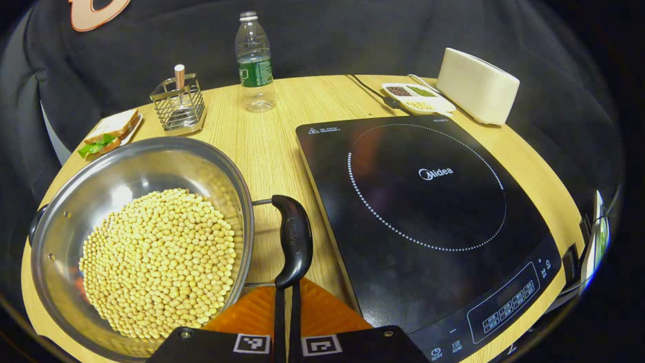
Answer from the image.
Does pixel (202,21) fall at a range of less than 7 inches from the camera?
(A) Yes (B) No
B
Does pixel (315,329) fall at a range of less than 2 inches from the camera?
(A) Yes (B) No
B
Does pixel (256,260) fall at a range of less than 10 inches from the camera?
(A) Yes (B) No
A
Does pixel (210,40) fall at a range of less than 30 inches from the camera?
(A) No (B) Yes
B
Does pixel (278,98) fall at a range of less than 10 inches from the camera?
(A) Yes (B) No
B
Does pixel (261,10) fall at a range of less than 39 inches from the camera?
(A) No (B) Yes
B
